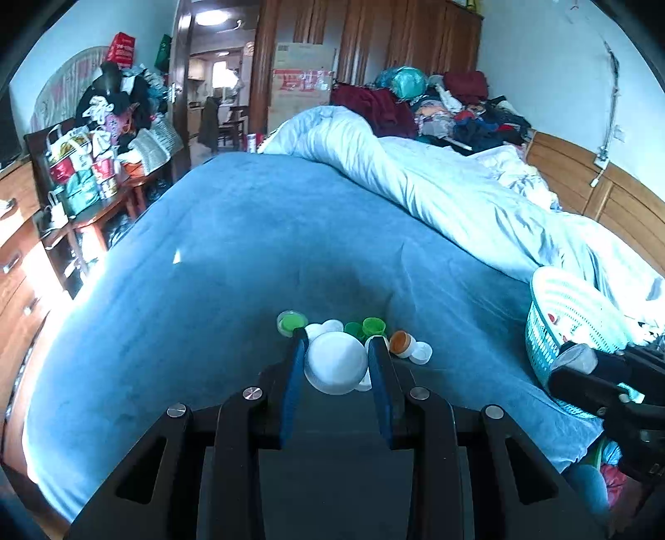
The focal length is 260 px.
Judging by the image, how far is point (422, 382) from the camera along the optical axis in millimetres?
283

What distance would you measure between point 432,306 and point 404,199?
411mm

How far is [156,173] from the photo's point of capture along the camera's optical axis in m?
1.196

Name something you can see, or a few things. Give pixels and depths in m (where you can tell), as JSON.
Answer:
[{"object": "clear-rimmed green lid", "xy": [291, 322]}, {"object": "orange-topped cap", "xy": [402, 343], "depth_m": 0.303}, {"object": "plain white cap", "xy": [335, 363], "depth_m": 0.113}]

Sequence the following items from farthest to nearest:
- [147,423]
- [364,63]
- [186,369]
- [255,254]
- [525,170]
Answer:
[364,63] > [525,170] > [255,254] > [186,369] > [147,423]

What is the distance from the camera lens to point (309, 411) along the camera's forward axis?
0.242 metres

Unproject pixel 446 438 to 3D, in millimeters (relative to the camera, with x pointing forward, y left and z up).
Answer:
(58, -33, -45)

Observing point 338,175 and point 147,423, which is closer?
point 147,423

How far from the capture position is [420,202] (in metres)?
0.666

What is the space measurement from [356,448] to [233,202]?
2.069ft

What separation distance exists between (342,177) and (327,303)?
0.702m

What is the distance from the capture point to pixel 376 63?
1477 millimetres

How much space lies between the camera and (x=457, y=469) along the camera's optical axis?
0.046m

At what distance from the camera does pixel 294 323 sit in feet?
1.062

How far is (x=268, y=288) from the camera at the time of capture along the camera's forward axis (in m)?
0.390

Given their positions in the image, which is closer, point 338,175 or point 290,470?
point 290,470

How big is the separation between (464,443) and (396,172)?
777 mm

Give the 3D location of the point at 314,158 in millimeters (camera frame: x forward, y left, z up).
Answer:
(1054, 83, 552)
